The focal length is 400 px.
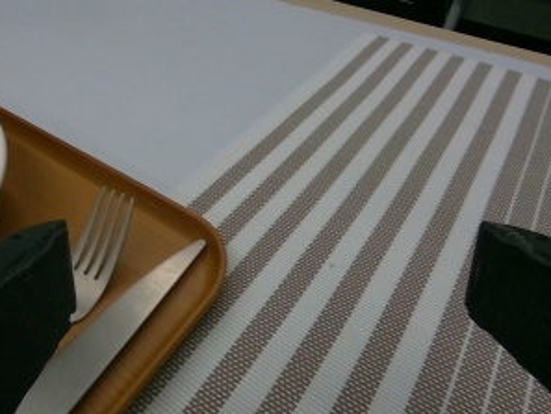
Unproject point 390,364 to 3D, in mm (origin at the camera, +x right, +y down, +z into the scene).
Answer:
(46, 63, 167)

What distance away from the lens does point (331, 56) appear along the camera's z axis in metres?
0.360

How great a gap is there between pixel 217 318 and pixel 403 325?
0.080 meters

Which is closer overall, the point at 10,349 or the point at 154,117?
the point at 10,349

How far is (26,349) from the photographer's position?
0.065 m

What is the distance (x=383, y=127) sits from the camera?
0.287 m

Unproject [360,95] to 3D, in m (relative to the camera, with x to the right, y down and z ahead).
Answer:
(0.064, -0.085, 0.316)

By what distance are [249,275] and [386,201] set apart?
94 millimetres

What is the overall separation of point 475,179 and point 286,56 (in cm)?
18.6

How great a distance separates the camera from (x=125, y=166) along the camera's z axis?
0.238 metres

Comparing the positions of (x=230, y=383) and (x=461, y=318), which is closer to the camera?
(x=230, y=383)

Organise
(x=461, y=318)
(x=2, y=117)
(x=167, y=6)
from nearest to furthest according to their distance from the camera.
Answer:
(x=461, y=318) < (x=2, y=117) < (x=167, y=6)

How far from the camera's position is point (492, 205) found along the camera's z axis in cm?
24.1

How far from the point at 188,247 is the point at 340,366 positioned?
0.276 feet

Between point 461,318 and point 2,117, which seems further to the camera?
point 2,117

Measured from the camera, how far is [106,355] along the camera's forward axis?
0.149 m

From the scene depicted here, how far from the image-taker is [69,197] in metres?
0.210

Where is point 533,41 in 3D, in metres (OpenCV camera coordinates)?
(0.822, -0.531, 1.383)

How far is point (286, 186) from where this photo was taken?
0.776ft

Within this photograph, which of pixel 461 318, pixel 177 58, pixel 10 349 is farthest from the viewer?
pixel 177 58

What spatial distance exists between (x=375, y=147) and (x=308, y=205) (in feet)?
0.241

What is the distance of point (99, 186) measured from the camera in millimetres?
217

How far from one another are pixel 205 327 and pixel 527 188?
0.679 ft
